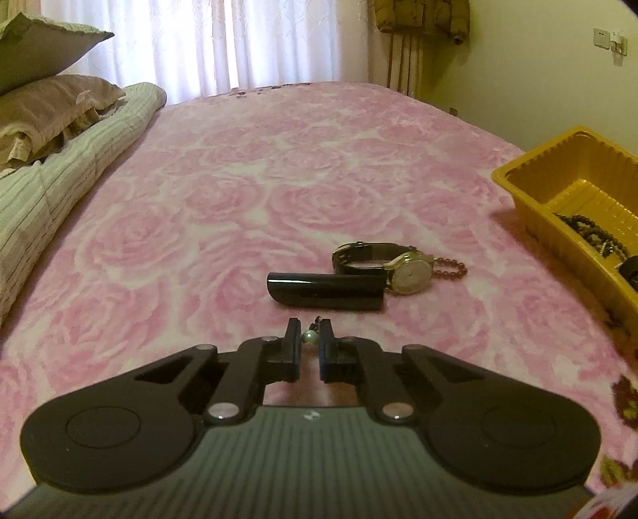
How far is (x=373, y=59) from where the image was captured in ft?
5.201

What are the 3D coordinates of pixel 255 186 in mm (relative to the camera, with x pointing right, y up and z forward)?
(-69, 80, 354)

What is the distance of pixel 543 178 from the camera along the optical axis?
0.257 m

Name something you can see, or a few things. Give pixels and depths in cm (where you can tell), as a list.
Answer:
- switch plate (601, 38)
- pearl pendant (310, 336)
- bedspread (239, 179): 37.4 cm
- striped green quilt (60, 179)

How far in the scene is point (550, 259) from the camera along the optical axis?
22.2 centimetres

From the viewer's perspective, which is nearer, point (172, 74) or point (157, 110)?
point (157, 110)

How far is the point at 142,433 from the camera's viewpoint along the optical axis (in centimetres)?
4.6

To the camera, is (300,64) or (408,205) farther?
(300,64)

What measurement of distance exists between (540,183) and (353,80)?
1.701 m

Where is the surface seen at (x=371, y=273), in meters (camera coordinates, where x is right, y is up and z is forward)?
(0.039, -0.014, 0.195)

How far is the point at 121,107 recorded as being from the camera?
59.5cm

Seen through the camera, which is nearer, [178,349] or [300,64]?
[178,349]

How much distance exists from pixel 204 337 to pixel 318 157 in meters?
0.335

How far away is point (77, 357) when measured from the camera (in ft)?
0.497

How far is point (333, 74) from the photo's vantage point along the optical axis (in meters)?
1.585

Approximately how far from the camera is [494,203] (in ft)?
1.000

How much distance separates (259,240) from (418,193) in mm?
192

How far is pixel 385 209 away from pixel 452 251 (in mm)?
87
